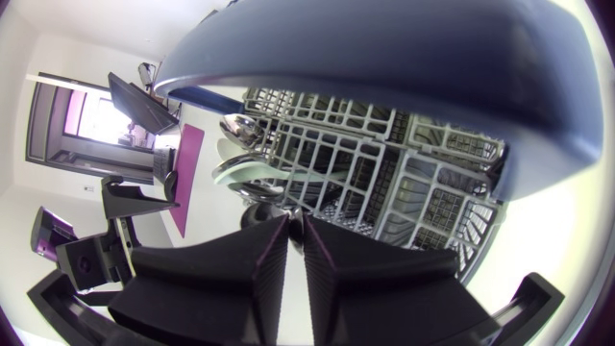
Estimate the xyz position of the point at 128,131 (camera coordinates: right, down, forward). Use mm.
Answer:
(-3113, -563, 3077)

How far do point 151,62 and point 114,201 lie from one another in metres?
2.614

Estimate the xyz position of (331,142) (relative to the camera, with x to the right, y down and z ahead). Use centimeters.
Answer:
(2.0, -1.2, 13.5)

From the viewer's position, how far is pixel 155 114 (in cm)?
78.6

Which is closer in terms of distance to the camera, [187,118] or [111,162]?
[187,118]

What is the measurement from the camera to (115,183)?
0.165m

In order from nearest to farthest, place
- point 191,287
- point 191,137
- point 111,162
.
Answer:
point 191,287, point 191,137, point 111,162

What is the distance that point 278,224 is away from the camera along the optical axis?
0.275ft

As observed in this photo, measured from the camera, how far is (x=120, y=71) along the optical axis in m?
1.669

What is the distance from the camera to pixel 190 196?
1.938 ft

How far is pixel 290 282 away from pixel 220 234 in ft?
0.724

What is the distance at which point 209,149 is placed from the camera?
0.541 meters

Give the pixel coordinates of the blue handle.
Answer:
[385,58]

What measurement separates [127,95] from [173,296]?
1.006 meters

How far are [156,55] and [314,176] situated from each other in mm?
2292

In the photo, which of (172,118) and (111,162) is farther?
(111,162)

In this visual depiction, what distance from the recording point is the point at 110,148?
2.833m

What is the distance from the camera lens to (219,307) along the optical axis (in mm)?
34
